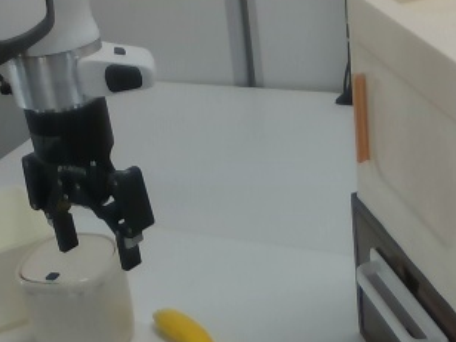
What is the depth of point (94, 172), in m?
0.829
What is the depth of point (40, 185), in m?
0.902
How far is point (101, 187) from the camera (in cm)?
83.4
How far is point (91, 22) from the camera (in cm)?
78.2
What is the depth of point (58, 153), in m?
0.812
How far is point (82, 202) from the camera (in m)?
0.861
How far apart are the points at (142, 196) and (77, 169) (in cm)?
6.8
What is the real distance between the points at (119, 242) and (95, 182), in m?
0.061
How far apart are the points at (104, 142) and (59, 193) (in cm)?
7.5
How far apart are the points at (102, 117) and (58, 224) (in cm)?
14.1
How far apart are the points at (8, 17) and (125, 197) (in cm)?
19.3
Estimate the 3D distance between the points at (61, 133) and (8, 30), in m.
0.126
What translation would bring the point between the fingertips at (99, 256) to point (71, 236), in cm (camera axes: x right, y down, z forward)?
-3.2, -2.2, 2.3
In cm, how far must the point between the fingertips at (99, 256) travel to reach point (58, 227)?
5.3
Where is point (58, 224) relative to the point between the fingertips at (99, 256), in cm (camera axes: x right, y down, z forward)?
-4.3, -3.3, 0.5
